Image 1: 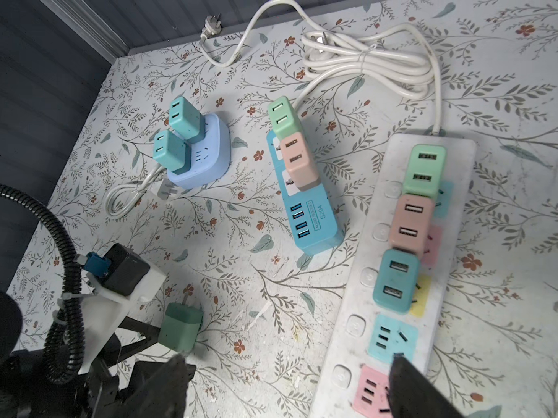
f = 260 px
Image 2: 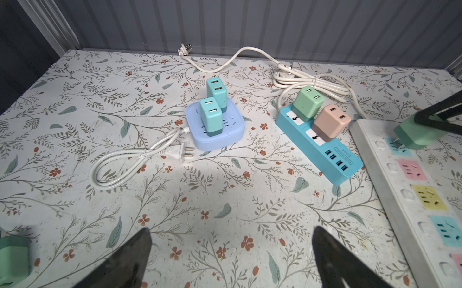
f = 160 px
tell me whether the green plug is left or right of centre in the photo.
right
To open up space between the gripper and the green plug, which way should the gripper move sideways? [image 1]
right
